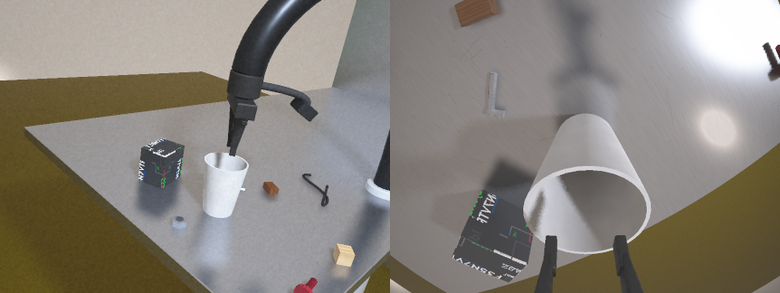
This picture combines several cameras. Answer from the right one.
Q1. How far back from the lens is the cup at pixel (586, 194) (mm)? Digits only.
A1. 229

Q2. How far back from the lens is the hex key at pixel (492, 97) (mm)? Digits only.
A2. 220

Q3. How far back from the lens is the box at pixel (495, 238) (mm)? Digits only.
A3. 244

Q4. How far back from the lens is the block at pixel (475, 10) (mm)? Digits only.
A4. 169

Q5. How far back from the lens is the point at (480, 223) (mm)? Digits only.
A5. 247

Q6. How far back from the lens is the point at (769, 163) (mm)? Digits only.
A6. 1432

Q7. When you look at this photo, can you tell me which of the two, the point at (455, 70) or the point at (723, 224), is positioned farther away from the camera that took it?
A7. point at (723, 224)

